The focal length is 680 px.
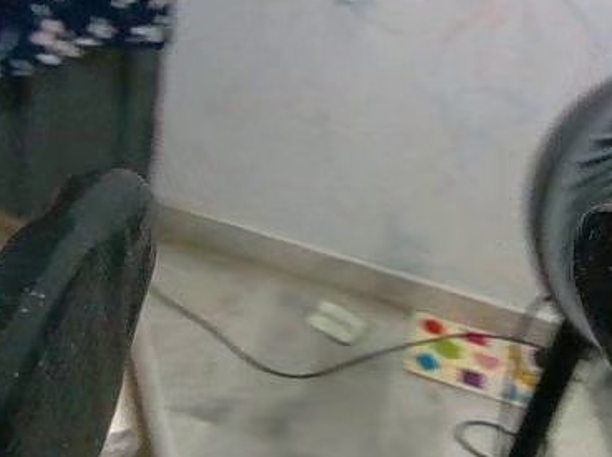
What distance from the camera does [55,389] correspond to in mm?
68

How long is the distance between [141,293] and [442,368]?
1216 millimetres

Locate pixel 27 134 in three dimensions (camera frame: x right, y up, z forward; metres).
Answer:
(-0.398, 0.135, 0.965)

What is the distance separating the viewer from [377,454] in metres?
1.061

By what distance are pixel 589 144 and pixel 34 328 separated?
1.599 ft

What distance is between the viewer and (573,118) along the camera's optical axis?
20.11 inches

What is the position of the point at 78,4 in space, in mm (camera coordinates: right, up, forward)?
(-311, 307, 906)

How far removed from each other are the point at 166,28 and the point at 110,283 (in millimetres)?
1037

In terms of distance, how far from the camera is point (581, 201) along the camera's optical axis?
19.73 inches

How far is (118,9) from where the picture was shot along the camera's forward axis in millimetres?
989

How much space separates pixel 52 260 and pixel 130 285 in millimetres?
21

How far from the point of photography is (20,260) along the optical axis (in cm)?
7.1

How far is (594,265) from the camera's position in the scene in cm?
9.8

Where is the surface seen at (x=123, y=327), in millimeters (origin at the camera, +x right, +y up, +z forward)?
(-24, -13, 90)

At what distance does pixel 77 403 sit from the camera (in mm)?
74

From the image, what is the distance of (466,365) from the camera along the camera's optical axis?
128.0 centimetres
